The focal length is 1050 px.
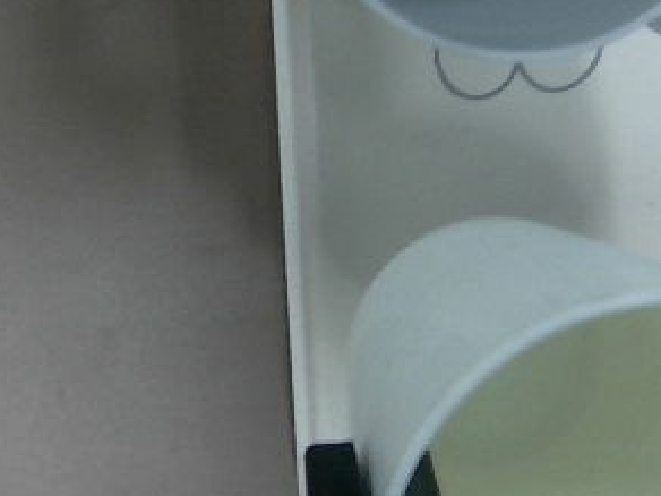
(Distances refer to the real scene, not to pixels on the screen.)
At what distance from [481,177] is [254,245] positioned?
5.7 cm

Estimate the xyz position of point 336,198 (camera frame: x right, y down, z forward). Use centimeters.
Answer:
(0.1, -1.2, 25.0)

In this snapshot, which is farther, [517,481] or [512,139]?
[512,139]

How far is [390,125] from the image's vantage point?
248 millimetres

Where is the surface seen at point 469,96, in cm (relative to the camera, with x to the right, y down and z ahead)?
(3.3, -3.6, 24.8)

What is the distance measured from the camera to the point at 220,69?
0.790 ft

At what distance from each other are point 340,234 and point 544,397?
59mm

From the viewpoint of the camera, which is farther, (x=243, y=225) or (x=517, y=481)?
(x=243, y=225)

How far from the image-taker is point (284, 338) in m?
0.259

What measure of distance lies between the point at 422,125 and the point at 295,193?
1.35 inches

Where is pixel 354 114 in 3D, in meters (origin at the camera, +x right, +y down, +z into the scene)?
(0.006, -0.031, 0.246)

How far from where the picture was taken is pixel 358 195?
25.1cm

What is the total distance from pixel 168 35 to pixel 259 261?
58 mm

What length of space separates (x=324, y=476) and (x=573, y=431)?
0.310 feet

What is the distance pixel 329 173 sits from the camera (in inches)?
9.77

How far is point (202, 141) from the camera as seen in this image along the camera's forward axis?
24.4cm

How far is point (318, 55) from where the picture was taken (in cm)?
24.1

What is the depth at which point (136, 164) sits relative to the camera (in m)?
0.244

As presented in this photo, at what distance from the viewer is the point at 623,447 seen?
0.219 metres

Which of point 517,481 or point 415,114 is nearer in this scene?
point 517,481
